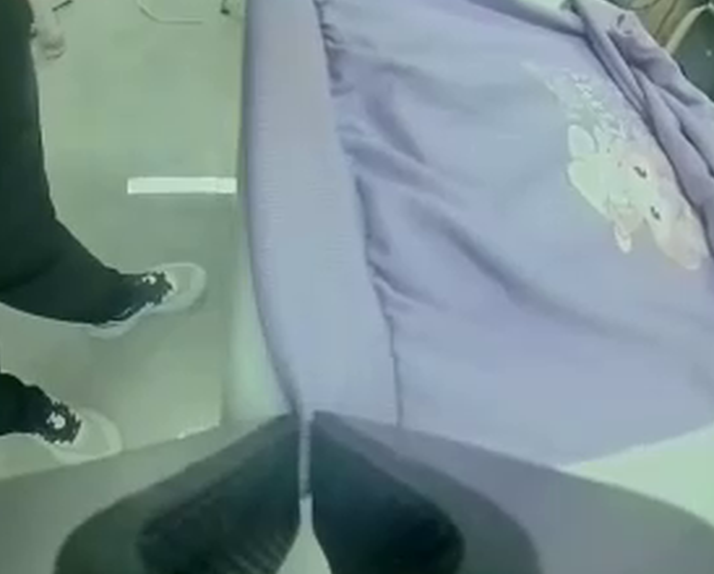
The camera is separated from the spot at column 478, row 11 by 290 millimeters.
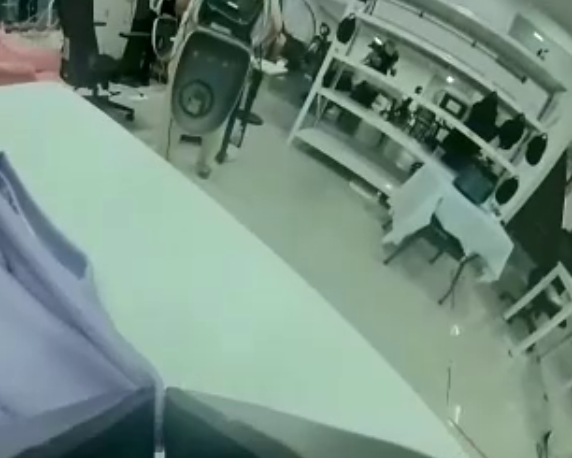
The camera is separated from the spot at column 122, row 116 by 2013 millimeters.
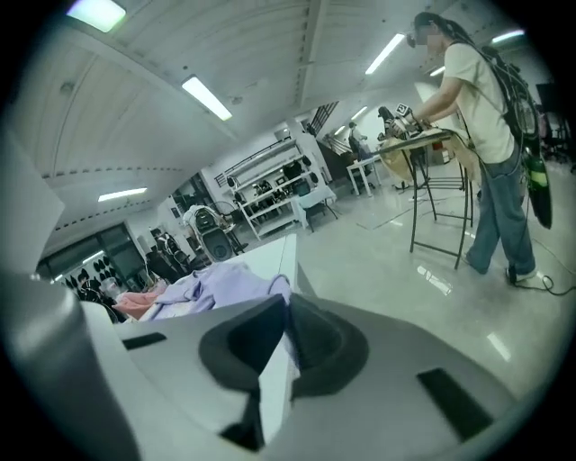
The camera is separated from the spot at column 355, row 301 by 915 millimeters.
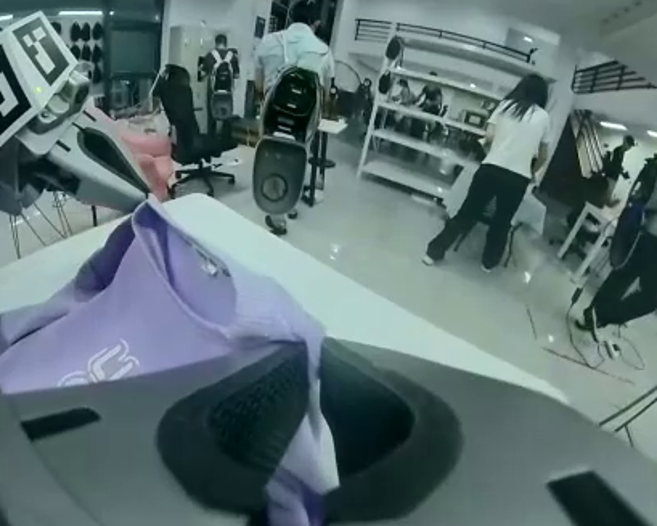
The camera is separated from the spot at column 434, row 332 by 333 millimeters.
